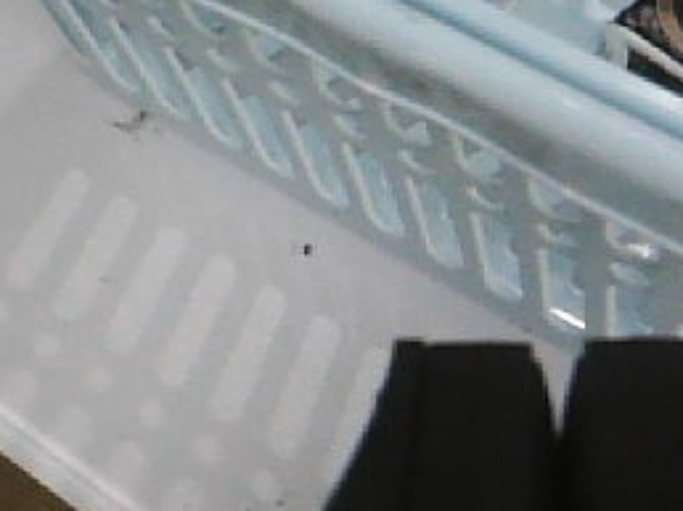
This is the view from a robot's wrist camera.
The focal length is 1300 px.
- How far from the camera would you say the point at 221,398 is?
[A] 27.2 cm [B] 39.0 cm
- [B]
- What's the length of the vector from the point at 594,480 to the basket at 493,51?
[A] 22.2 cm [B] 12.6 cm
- [B]
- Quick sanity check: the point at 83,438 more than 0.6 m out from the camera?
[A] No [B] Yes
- [A]
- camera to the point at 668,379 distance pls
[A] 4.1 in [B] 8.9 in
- [A]
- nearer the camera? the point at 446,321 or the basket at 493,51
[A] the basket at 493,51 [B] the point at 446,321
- [A]
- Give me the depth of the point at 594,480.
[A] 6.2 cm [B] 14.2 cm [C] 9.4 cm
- [C]
